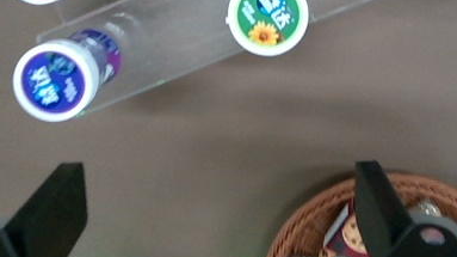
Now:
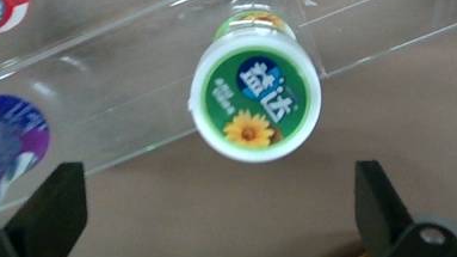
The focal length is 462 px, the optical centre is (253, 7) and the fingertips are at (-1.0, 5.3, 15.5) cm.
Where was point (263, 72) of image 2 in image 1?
out of view
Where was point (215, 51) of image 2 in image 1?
out of view
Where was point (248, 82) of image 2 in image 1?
[263, 3]
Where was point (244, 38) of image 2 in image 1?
out of view
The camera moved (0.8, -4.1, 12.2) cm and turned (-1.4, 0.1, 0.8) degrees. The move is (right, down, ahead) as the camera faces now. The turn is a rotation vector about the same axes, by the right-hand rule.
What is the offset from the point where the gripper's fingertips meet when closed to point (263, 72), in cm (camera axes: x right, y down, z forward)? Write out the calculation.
Same point in image 1: out of view, so can't triangulate
Depth ≈ 18.9 cm
Right of the camera = (x − centre x) × depth ÷ focal length = (263 − 253) × 18.9 ÷ 462 = 0.4 cm
Down from the camera = (y − centre y) × depth ÷ focal length = (72 − 7) × 18.9 ÷ 462 = 2.7 cm
From the fingertips = (right, down, depth) − fingertips = (0.4, 2.7, 18.9) − (-1.0, 5.3, 15.5) = (1.4, -2.6, 3.4) cm
Would closing now pinch that exact spot? no
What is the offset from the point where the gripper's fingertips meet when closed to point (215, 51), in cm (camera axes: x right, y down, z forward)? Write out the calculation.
Same point in image 1: out of view, so can't triangulate
Depth ≈ 18.9 cm
Right of the camera = (x − centre x) × depth ÷ focal length = (215 − 253) × 18.9 ÷ 462 = -1.6 cm
Down from the camera = (y − centre y) × depth ÷ focal length = (51 − 7) × 18.9 ÷ 462 = 1.8 cm
From the fingertips = (right, down, depth) − fingertips = (-1.6, 1.8, 18.9) − (-1.0, 5.3, 15.5) = (-0.6, -3.5, 3.4) cm
Would closing now pinch that exact spot? no
